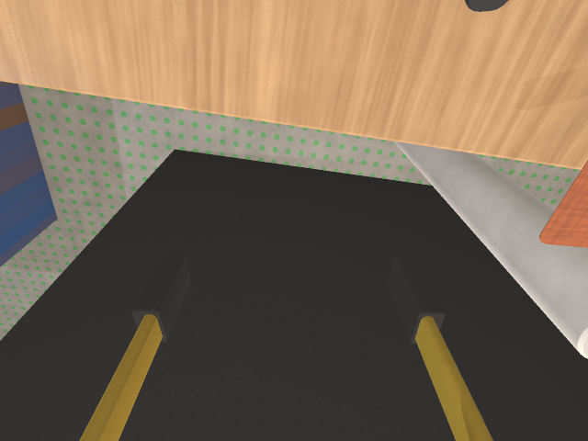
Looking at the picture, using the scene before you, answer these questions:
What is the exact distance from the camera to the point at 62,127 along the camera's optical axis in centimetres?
94.9

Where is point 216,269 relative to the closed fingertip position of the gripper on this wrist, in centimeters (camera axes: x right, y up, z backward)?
(-13.8, -7.0, -44.4)

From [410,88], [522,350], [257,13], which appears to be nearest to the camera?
[257,13]

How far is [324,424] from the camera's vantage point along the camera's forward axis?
14.52 inches

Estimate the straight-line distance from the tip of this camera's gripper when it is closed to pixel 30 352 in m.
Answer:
0.447

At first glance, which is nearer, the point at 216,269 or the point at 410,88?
the point at 410,88

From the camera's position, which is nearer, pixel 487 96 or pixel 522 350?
pixel 487 96

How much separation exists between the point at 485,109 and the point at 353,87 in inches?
3.36

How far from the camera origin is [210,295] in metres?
0.509

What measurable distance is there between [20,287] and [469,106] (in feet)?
5.574

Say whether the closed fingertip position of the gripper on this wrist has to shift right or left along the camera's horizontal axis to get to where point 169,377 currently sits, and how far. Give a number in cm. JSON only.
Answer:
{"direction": "left", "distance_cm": 15.3}

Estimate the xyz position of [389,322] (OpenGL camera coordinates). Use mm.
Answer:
(158, -169, -520)

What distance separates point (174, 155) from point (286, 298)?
63.7 cm

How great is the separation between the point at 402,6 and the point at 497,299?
0.621 m

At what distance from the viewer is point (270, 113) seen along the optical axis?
195 millimetres

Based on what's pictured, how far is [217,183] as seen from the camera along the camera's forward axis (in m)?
0.840

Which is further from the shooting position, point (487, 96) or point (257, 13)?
point (487, 96)

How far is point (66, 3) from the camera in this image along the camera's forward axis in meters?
0.164

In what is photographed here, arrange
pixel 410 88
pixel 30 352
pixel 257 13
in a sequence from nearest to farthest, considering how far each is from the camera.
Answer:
1. pixel 257 13
2. pixel 410 88
3. pixel 30 352

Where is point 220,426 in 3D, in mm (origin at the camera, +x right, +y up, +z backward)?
(-82, -232, -350)

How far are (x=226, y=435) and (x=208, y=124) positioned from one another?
0.826 meters

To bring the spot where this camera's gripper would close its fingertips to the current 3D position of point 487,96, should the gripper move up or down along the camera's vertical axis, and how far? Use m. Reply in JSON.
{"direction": "up", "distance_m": 0.094}

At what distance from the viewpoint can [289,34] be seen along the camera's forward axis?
0.172 m

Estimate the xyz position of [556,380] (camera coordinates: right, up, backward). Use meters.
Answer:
(0.397, -0.243, -0.472)

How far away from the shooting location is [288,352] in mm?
443

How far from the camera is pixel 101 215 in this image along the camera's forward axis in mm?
1117

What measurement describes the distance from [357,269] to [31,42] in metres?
0.562
